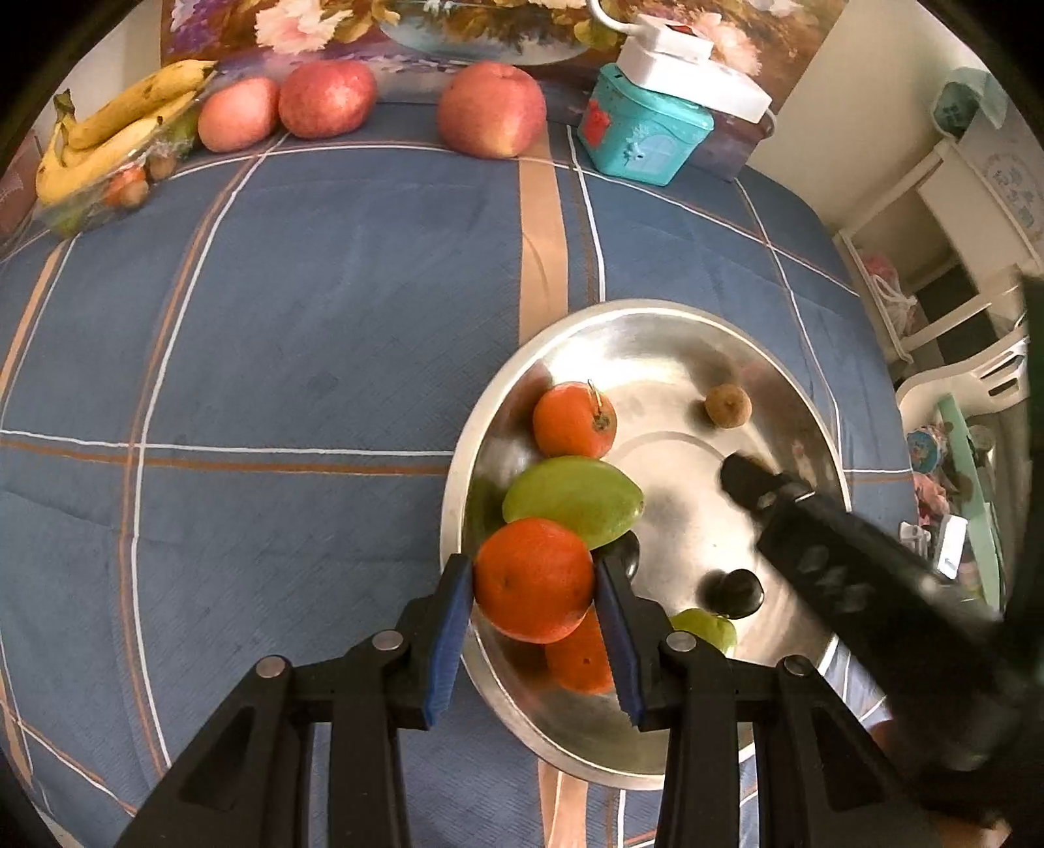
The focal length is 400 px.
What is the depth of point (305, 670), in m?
0.067
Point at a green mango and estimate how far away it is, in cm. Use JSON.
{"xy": [581, 493], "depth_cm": 13.7}
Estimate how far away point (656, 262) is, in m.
0.218
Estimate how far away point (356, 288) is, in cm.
17.0
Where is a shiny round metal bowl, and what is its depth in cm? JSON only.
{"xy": [654, 354], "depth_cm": 19.1}
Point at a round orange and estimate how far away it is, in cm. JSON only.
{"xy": [534, 569], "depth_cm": 10.8}
